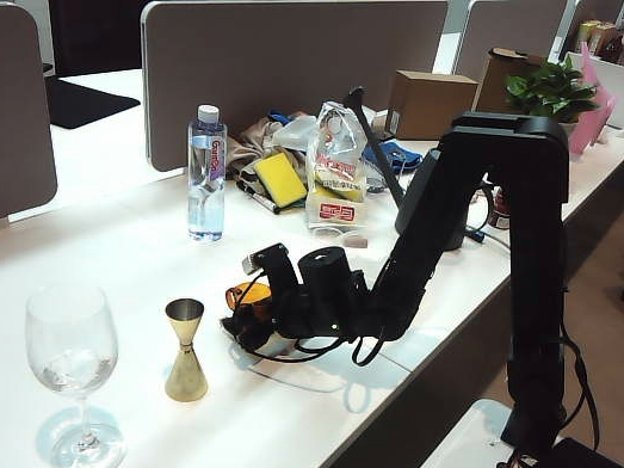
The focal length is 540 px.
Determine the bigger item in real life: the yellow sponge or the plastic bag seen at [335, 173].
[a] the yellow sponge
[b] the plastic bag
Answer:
b
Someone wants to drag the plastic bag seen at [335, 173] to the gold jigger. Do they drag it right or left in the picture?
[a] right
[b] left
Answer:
b
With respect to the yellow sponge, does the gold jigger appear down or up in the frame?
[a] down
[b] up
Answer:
a
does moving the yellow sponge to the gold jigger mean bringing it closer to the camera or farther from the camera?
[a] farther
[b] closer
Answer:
b
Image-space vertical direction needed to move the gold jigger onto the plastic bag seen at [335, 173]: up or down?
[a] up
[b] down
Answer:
a
